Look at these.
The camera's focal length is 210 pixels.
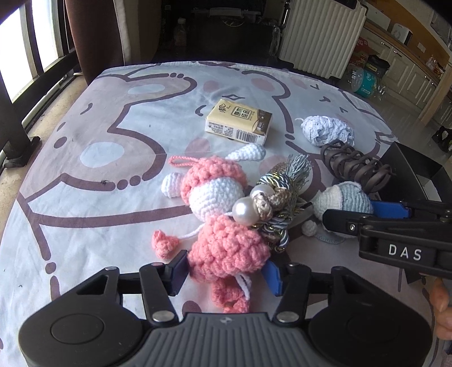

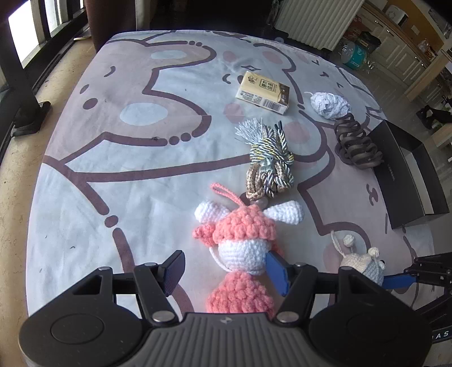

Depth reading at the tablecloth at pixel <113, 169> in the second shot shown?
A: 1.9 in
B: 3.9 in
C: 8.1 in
C
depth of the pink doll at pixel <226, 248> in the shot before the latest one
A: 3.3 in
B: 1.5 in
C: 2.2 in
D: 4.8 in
D
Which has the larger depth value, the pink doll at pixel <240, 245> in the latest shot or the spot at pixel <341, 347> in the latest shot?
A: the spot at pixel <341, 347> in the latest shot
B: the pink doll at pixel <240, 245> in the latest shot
B
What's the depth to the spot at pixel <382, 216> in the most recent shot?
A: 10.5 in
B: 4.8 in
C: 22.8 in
A
